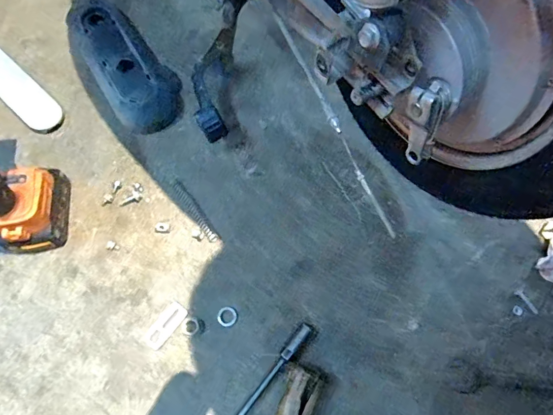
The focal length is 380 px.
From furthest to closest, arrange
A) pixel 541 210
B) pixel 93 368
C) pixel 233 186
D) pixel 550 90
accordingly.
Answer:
pixel 233 186
pixel 93 368
pixel 541 210
pixel 550 90

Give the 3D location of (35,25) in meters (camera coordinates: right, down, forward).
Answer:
(-0.447, -0.338, 0.716)

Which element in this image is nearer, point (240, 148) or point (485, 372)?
point (485, 372)

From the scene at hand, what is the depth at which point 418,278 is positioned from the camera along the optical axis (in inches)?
21.13

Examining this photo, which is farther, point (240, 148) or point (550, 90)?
point (240, 148)

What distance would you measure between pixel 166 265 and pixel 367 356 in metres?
0.300

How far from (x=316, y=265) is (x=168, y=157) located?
0.952 ft

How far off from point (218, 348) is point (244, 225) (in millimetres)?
172

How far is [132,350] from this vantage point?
19.28 inches

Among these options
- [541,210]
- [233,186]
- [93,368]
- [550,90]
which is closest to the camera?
[550,90]

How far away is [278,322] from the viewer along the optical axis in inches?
19.92

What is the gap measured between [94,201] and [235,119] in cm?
25.4

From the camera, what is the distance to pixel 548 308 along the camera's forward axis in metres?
0.525

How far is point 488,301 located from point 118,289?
0.518 metres

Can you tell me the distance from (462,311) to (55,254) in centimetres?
57.7

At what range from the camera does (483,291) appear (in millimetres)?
535

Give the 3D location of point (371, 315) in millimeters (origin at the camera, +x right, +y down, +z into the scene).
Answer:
(131, 148, 515)

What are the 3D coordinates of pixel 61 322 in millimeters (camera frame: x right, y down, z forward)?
(-279, 149, 502)

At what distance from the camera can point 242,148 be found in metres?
0.619

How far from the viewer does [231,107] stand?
0.645 meters

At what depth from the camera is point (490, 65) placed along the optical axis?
321 mm

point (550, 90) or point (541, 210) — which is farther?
point (541, 210)

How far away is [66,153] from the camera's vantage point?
0.605 m
